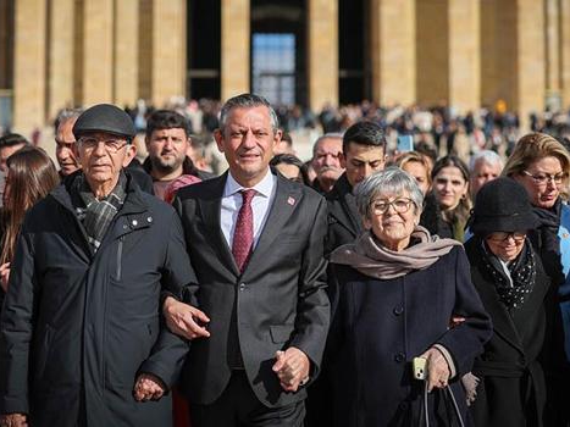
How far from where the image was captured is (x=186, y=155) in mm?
7102

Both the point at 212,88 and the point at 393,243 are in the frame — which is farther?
the point at 212,88

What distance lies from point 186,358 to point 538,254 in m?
2.41

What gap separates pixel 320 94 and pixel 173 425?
95.1ft

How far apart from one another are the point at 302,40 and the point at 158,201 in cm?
3827

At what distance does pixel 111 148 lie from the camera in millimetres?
4448

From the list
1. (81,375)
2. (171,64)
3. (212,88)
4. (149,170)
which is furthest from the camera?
(212,88)

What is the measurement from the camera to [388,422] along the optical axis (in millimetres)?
4398

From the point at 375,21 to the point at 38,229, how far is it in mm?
31331

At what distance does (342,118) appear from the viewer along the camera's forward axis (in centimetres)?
2709

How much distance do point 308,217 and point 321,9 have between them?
2988 cm

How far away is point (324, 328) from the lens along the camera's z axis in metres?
4.37

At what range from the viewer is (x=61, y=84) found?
34.2 m

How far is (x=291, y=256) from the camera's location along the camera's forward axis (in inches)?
175

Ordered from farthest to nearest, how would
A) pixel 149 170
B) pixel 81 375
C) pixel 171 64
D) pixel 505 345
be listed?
pixel 171 64
pixel 149 170
pixel 505 345
pixel 81 375

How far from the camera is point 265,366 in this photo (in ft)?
14.0

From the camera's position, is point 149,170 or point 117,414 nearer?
point 117,414

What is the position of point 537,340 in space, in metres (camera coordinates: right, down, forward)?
(1.52, 0.77, 5.07)

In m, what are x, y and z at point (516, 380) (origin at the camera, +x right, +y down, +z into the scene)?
(1.37, 0.99, 4.99)

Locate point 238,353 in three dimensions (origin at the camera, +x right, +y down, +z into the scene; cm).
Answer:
(-24, 72, 430)

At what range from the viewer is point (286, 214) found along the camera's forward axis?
14.7ft

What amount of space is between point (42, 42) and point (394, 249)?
32468 millimetres

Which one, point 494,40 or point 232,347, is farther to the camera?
point 494,40
